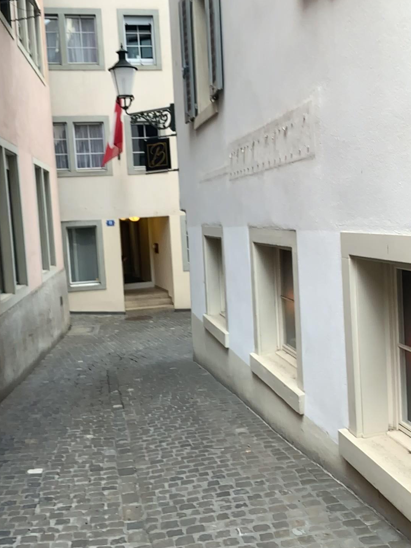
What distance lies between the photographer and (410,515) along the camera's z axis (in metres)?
2.81

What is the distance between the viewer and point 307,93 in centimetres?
378

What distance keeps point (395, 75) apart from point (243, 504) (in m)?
2.42

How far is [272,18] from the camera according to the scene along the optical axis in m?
4.13

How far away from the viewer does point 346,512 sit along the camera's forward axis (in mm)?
3277

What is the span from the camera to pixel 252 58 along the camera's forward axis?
4638 millimetres

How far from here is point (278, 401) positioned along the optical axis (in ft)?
15.7

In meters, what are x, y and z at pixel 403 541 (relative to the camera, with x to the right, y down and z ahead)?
(0.93, 1.25, 2.92)

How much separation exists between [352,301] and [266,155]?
1.65m

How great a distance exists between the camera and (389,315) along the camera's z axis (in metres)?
3.51

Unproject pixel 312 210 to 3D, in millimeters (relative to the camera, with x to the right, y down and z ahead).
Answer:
(670, -400, 3824)

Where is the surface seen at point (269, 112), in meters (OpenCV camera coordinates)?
(0.47, -1.17, 4.42)

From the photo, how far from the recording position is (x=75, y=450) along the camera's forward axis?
479cm

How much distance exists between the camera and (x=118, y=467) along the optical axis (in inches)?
171

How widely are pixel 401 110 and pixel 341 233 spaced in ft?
2.66
